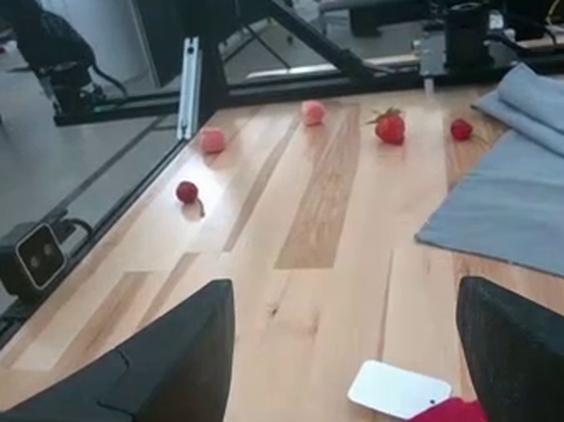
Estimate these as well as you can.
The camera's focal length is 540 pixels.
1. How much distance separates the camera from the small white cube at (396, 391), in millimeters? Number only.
291
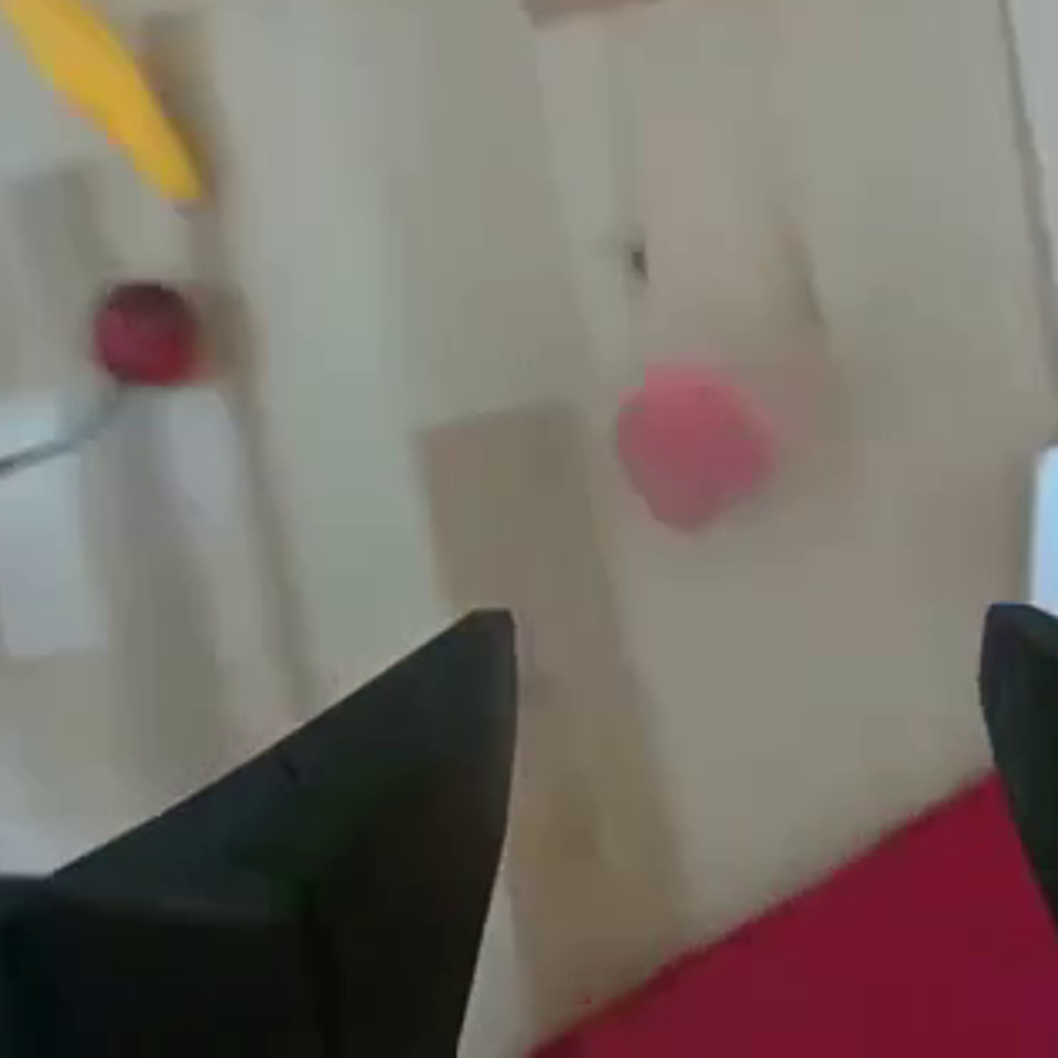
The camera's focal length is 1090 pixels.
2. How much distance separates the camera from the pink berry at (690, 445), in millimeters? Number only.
219
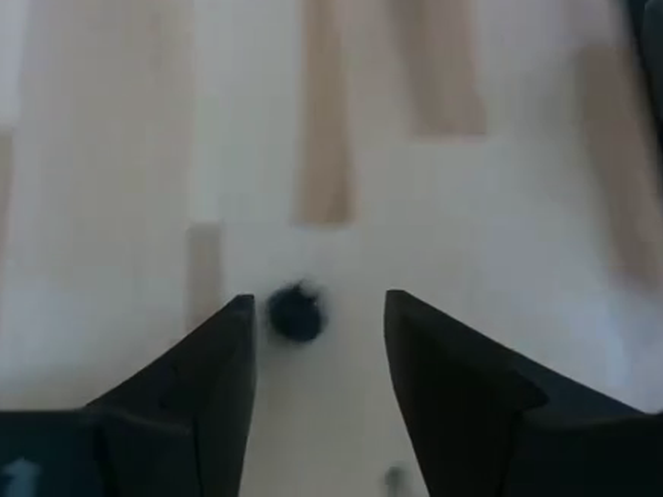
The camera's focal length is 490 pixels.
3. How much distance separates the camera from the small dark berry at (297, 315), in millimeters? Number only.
124
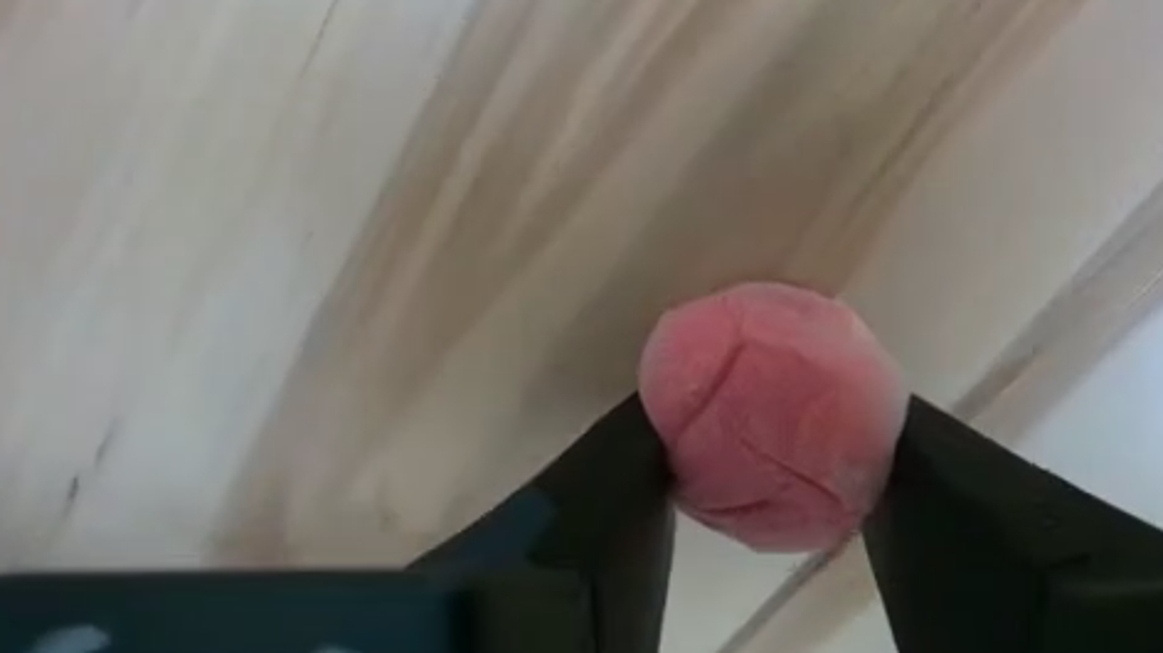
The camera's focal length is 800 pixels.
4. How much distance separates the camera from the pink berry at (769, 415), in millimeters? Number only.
84
